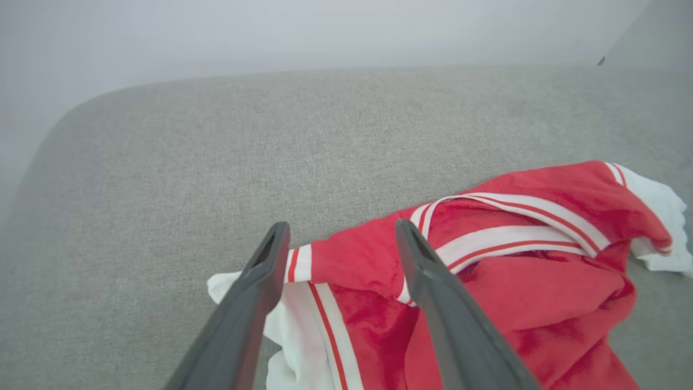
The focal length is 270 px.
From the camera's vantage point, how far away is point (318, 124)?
0.29 m

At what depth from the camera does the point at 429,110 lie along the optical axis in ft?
1.00

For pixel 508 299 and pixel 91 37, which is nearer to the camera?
pixel 508 299

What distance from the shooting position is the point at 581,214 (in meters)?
0.19

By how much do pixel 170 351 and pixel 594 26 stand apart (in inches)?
34.16

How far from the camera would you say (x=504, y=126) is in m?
0.29

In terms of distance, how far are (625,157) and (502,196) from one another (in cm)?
20.4

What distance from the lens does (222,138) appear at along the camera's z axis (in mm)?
277

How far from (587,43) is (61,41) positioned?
998 mm

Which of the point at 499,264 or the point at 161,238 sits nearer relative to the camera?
the point at 499,264

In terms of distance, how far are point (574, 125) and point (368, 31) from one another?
351mm

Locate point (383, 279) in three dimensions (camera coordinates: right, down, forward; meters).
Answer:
(0.024, 0.045, 0.166)

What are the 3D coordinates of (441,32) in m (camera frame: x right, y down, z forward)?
(0.178, -0.327, 0.481)

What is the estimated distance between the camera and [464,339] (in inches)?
2.40

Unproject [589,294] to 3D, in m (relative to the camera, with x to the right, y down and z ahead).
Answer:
(0.144, 0.051, 0.150)

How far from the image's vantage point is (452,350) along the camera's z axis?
6.1cm

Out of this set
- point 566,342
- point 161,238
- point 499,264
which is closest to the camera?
point 566,342

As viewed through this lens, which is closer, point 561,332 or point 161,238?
point 561,332

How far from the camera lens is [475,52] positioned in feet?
1.73

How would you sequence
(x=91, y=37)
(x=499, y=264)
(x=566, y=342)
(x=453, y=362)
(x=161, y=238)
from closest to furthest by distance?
(x=453, y=362), (x=566, y=342), (x=499, y=264), (x=161, y=238), (x=91, y=37)

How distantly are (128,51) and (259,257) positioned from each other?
545 mm

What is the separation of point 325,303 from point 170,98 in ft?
1.05

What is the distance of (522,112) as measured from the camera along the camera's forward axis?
1.023 ft
